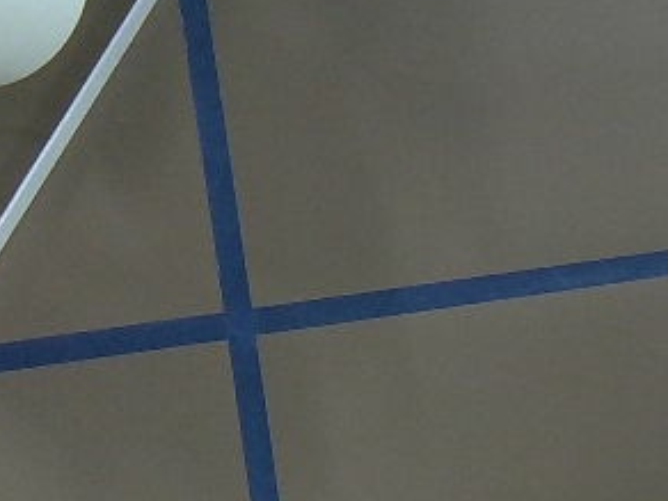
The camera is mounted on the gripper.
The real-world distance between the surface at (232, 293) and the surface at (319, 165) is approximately 5.7 cm.
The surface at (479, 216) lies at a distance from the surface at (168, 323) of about 12.0 cm.
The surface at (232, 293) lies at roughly 39.6 cm from the camera.
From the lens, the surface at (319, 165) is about 40.2 cm away.
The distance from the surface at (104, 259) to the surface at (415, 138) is 12.1 cm.
